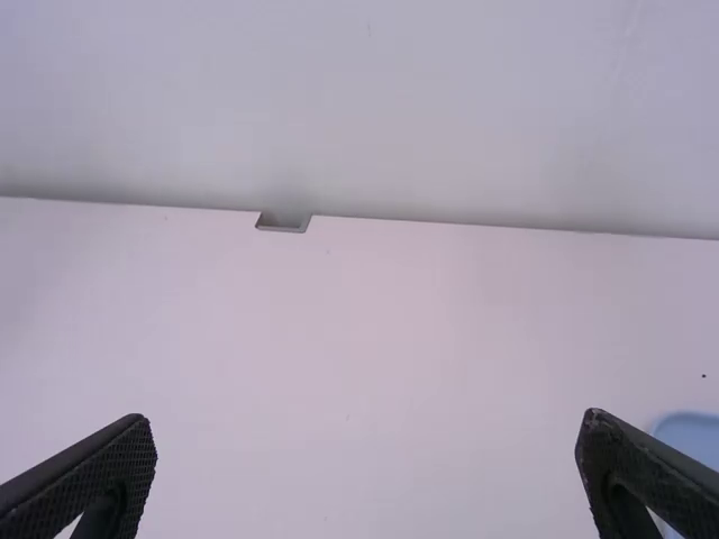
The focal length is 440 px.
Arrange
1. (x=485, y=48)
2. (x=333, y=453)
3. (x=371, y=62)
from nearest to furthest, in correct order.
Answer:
1. (x=333, y=453)
2. (x=485, y=48)
3. (x=371, y=62)

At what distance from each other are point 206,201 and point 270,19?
0.26 meters

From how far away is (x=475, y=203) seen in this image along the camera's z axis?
49.5 centimetres

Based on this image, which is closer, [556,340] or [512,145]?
[556,340]

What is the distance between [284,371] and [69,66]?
1.310ft

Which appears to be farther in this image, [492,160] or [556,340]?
[492,160]

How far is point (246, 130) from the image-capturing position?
48.2 centimetres

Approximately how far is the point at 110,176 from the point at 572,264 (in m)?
0.57

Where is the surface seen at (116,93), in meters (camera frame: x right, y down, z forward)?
(-0.269, -0.199, 0.479)

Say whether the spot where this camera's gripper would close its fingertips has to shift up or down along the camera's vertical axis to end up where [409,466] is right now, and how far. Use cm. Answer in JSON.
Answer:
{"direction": "down", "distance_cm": 10.9}

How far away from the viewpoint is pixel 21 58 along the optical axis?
0.47m

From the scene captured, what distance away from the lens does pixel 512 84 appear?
0.39 m

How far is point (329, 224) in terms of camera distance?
1.692 feet

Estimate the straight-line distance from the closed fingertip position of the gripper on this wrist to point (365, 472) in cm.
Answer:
26.2

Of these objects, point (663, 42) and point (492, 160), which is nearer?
point (663, 42)

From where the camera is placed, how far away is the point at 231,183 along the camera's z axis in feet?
1.79

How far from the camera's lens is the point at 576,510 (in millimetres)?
300

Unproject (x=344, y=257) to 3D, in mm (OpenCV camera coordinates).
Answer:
(-18, -19, 479)

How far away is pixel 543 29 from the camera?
1.154 feet

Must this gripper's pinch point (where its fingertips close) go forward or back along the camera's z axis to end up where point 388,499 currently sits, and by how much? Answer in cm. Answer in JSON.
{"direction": "forward", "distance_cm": 22.2}

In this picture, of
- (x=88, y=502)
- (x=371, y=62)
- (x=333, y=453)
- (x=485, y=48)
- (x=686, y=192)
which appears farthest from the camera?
(x=686, y=192)

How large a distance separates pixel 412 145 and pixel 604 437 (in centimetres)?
40.7

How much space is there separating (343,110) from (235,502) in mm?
362

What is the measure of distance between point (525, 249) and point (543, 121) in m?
0.13

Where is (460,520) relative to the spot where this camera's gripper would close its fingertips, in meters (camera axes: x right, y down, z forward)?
(0.068, 0.136, 0.209)

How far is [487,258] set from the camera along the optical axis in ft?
1.51

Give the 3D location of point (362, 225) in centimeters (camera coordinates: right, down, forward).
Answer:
(0.2, -5.7, 51.1)
